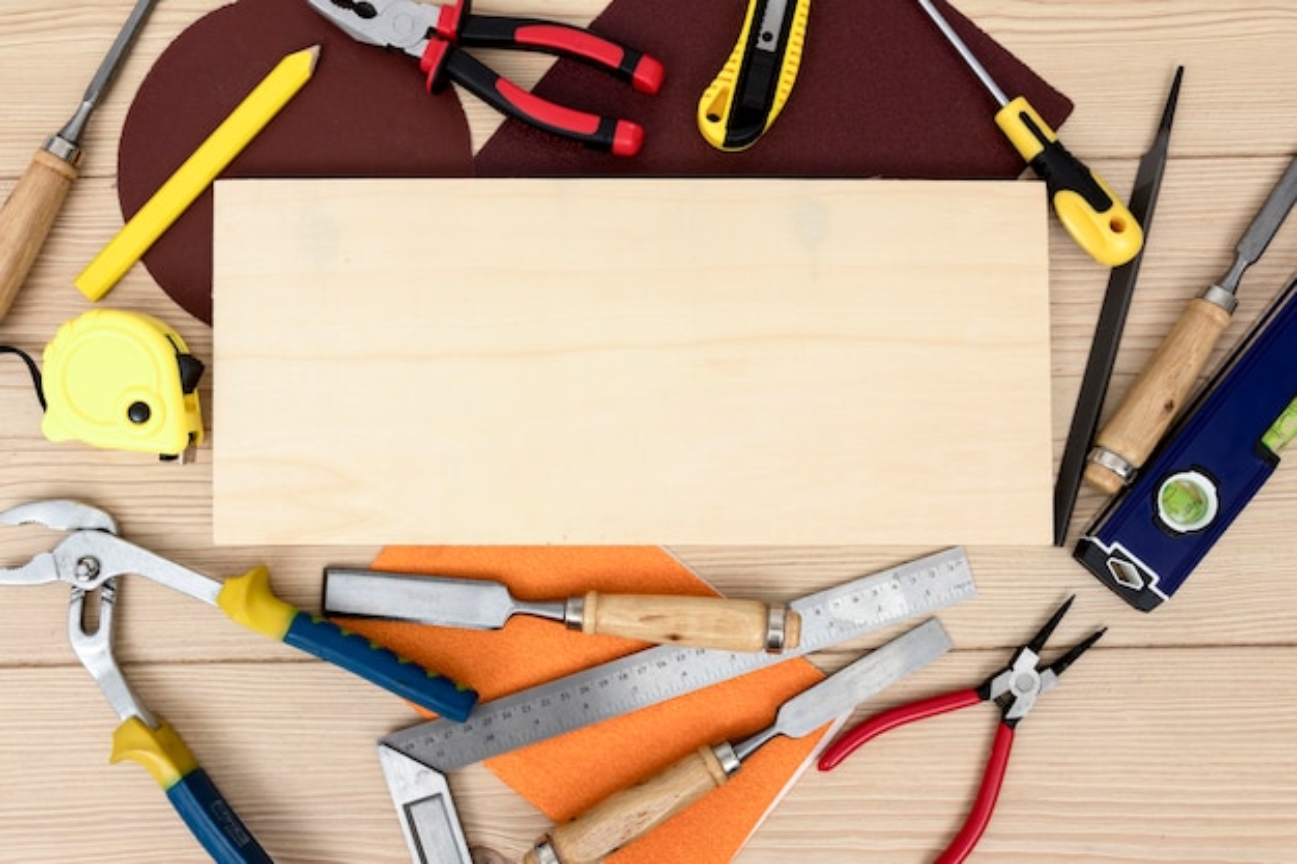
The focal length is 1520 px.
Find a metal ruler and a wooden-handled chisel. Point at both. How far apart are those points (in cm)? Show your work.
Metal ruler: at (684, 668), depth ≈ 77.1 cm
Wooden-handled chisel: at (572, 610), depth ≈ 74.7 cm
Gap in the image plane ≈ 6.4 cm
Depth gap = 77.1 - 74.7 = 2.4 cm
Straight-line distance = sqrt(gap in the image plane^2 + depth gap^2) = sqrt(6.4^2 + 2.4^2) = 6.8 cm
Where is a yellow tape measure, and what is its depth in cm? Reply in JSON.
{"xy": [123, 384], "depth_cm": 73.0}
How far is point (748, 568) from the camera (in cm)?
77.6
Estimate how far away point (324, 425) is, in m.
0.72
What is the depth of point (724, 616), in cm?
73.9
